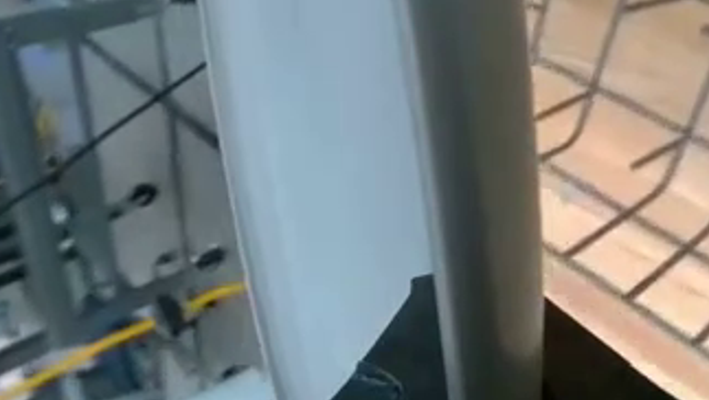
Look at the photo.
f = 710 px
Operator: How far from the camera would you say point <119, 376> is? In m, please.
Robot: 3.15 m.
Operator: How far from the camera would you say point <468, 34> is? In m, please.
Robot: 0.07 m.
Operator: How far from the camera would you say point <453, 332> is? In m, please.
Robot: 0.07 m.
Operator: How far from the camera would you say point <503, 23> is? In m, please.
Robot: 0.07 m.
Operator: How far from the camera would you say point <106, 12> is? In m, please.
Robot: 2.26 m.
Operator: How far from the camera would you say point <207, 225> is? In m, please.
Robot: 2.98 m.
